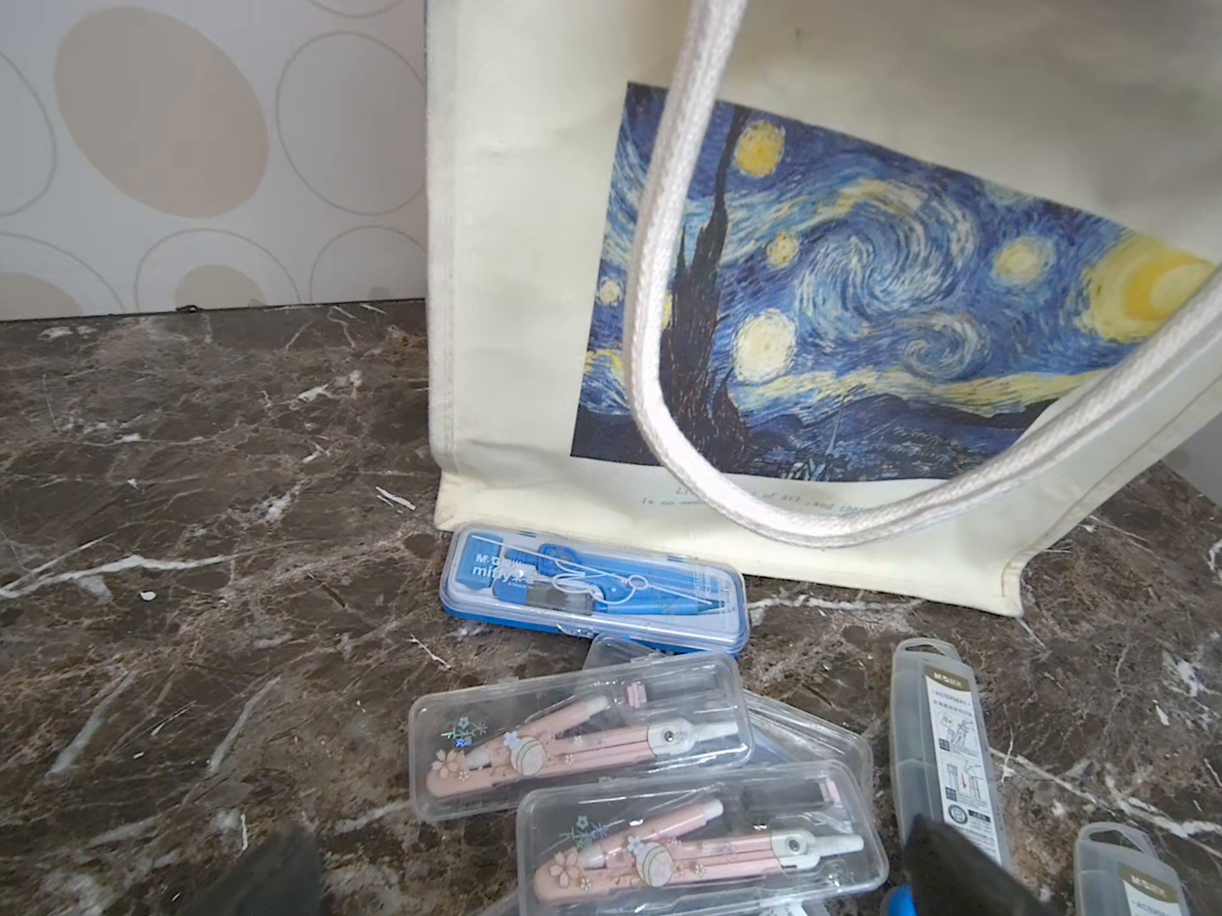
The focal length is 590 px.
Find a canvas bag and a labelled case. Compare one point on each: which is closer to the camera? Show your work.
Canvas bag: at (971, 184), depth: about 20.5 cm
Labelled case: at (504, 738), depth: about 23.5 cm
Comparison: 20.5 < 23.5
Answer: canvas bag
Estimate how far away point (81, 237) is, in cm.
37.9
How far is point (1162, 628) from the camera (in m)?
0.385
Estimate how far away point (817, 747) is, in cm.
26.9
